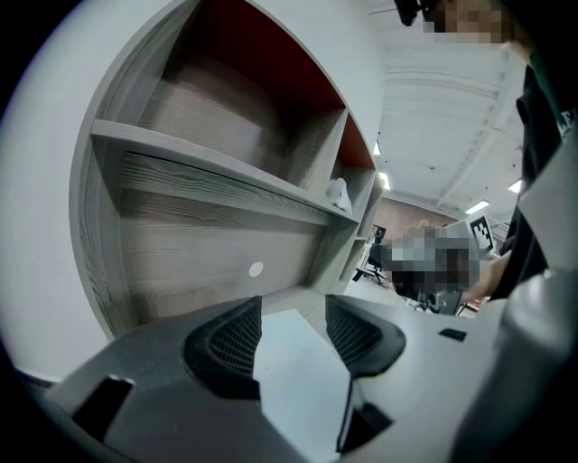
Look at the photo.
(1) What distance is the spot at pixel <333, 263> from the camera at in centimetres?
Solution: About 54.3 centimeters.
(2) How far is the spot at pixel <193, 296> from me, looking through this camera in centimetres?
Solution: About 26.3 centimeters.
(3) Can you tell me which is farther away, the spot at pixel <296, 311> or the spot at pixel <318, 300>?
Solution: The spot at pixel <318, 300>.
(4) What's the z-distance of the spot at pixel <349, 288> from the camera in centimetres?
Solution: About 67.0 centimeters.
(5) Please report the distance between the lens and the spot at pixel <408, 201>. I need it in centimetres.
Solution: About 380.1 centimeters.
